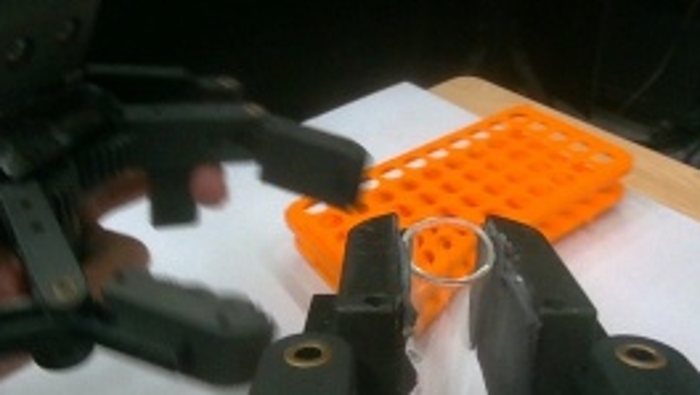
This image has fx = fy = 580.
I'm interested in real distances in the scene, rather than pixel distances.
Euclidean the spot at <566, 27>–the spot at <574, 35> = 1.2 in
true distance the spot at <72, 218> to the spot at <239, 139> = 2.4 in
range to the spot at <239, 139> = 8.2 in
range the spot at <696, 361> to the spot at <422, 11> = 48.6 in
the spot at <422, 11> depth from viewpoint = 56.3 in
